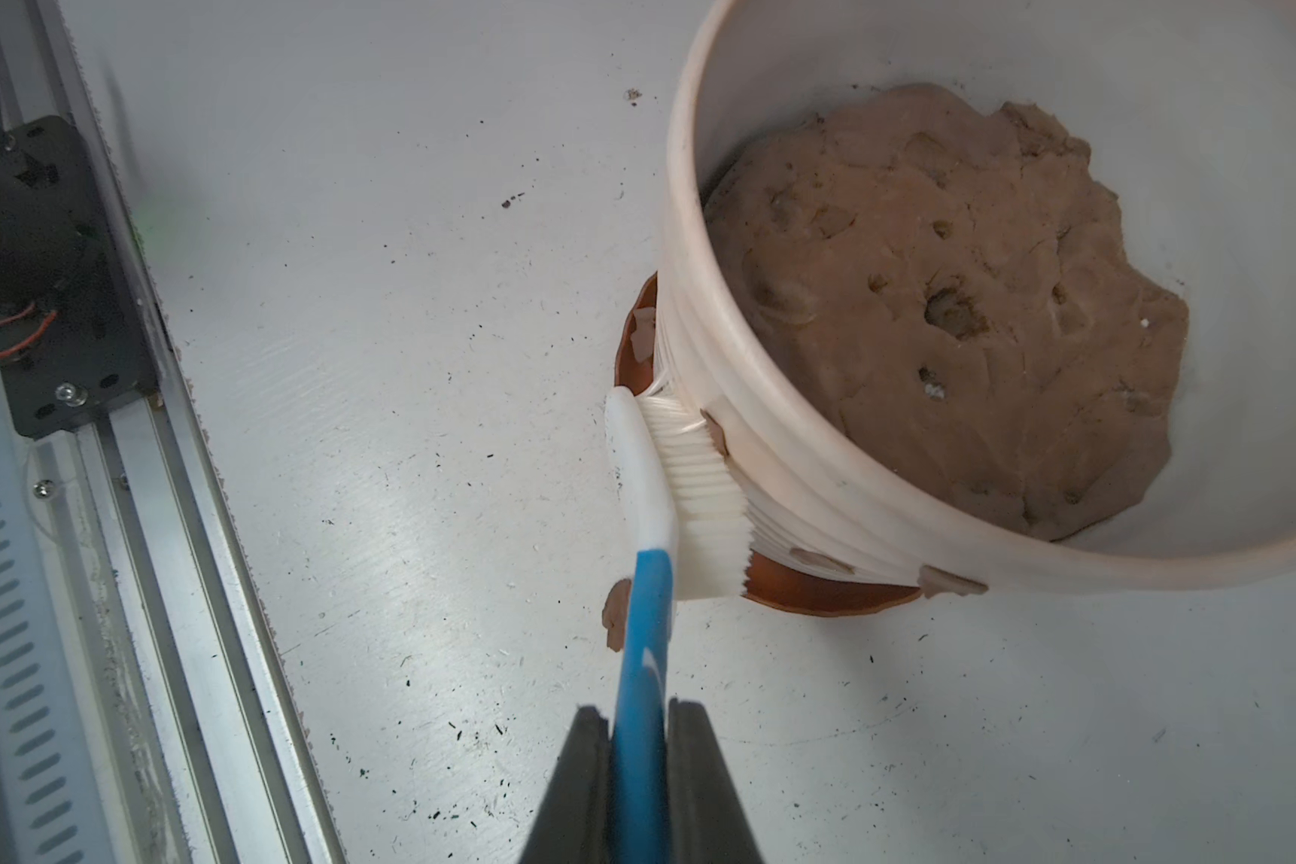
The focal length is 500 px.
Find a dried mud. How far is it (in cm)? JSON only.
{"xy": [949, 581], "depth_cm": 12.4}
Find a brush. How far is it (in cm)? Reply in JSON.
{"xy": [698, 493], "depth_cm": 12.4}
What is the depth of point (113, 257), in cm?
29.7
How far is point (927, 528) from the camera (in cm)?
10.1
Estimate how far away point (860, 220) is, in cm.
17.5
